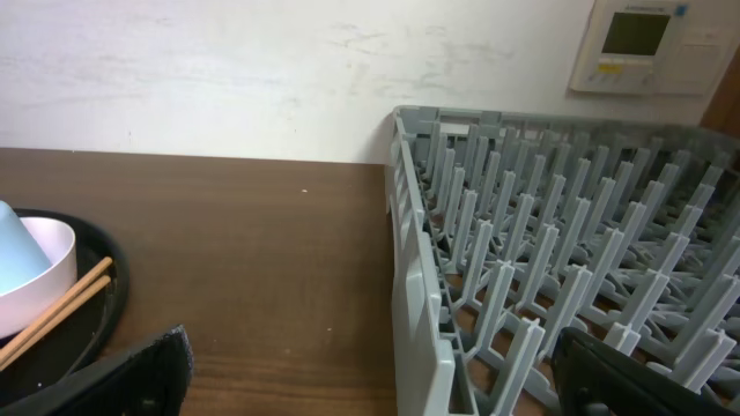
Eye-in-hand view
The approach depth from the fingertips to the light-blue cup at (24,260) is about 7 in.
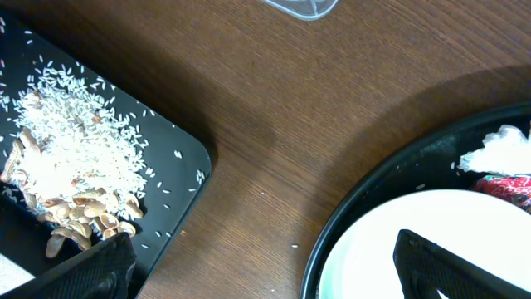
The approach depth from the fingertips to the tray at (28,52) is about 7 in.
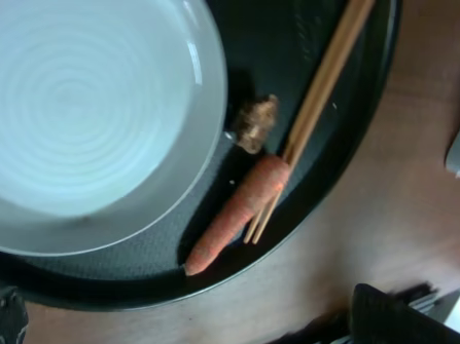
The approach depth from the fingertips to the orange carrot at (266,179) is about 7 in.
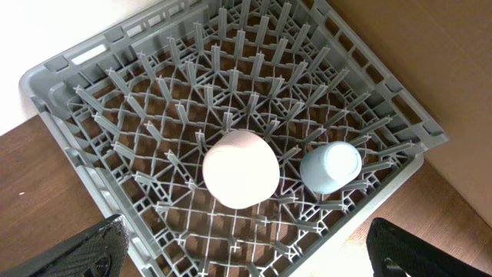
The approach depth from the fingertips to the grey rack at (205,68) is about 17 in.
